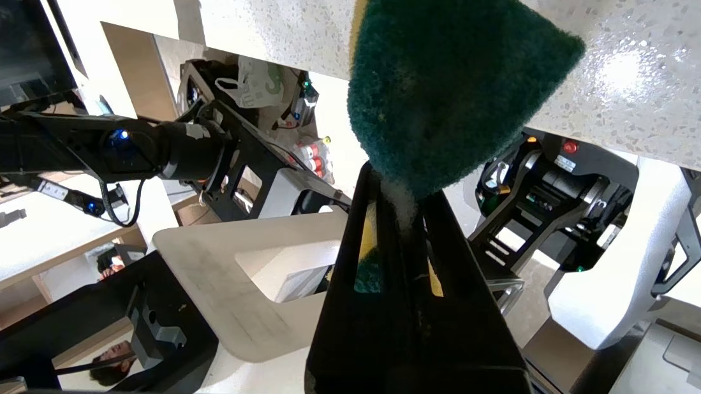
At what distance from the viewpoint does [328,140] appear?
1953 mm

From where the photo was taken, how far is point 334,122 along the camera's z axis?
6.211 feet

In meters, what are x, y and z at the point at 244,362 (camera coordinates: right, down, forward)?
(-0.064, 0.099, 0.249)

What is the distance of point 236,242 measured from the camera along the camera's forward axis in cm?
34.5

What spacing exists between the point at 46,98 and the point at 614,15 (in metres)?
1.50

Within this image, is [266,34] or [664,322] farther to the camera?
[664,322]

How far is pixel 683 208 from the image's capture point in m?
0.74

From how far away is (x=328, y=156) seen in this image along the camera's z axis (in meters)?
1.99

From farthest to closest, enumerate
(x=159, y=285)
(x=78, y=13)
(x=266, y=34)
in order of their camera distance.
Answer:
(x=78, y=13) > (x=266, y=34) > (x=159, y=285)

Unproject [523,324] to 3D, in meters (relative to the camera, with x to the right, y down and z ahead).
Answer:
(0.497, 0.365, 1.181)

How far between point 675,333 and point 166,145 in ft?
4.03

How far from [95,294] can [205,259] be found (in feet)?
0.23

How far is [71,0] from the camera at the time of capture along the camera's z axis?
3.365ft

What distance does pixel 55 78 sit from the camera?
123.4 centimetres

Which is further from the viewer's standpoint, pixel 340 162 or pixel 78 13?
pixel 340 162

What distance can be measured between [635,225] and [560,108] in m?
0.75

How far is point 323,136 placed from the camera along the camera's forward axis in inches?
77.60
